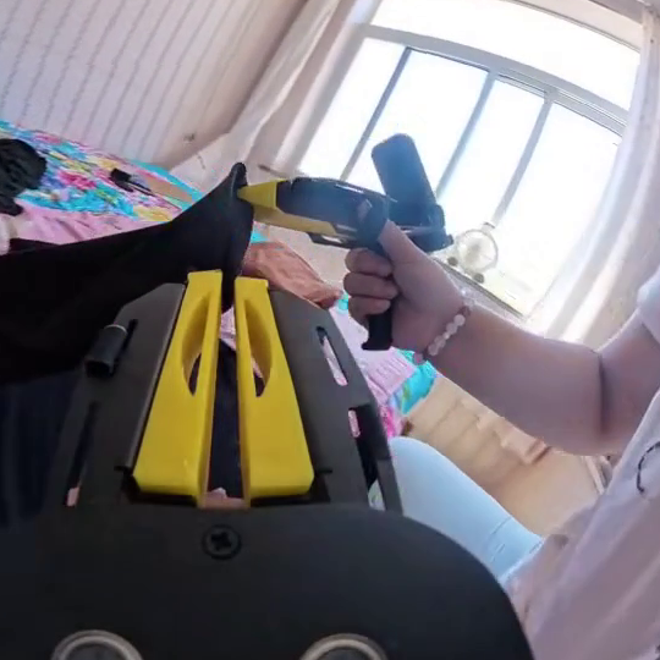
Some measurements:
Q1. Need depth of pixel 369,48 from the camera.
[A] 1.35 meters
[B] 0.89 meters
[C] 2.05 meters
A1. C

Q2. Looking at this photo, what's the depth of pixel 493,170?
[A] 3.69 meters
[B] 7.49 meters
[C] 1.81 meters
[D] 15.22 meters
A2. C

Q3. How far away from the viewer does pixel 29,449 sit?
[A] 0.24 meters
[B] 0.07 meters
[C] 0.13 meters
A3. A

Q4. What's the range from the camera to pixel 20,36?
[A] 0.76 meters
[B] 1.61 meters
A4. A

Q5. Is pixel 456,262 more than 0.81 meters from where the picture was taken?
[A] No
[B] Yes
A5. B

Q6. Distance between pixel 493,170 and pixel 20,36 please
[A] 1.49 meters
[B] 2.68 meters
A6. B

